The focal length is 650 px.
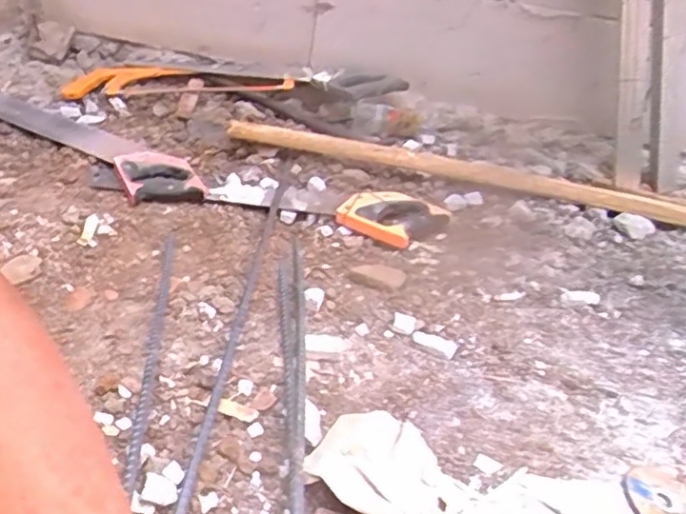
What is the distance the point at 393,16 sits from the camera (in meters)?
1.206

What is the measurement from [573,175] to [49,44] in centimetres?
102.0

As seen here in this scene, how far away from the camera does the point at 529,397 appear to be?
0.751m

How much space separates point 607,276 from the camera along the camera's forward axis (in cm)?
97.5

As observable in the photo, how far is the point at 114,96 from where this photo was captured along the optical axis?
3.897 feet

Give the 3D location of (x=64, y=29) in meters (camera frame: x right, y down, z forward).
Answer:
(-0.575, -0.472, 1.294)

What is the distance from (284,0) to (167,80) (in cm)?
27.4

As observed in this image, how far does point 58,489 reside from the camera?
25.0cm

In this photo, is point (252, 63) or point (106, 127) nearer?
point (106, 127)

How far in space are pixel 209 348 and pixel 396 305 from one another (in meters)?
0.254

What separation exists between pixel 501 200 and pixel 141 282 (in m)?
0.578

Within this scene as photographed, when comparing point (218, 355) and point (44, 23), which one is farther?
point (44, 23)

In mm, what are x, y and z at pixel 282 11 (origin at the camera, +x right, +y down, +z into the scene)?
(-116, -454, 1219)

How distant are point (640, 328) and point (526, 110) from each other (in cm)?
47.5

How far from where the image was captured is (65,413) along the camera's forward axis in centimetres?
26.5

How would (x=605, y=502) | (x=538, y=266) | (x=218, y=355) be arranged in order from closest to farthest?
(x=605, y=502)
(x=218, y=355)
(x=538, y=266)

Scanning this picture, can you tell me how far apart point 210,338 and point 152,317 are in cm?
7.9

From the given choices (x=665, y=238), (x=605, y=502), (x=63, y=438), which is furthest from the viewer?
(x=665, y=238)

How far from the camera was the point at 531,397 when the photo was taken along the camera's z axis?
2.458ft

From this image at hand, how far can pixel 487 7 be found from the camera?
1.145 m

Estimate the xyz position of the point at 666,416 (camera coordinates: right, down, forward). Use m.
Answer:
(0.346, 0.175, 0.759)

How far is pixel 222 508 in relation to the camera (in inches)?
23.62
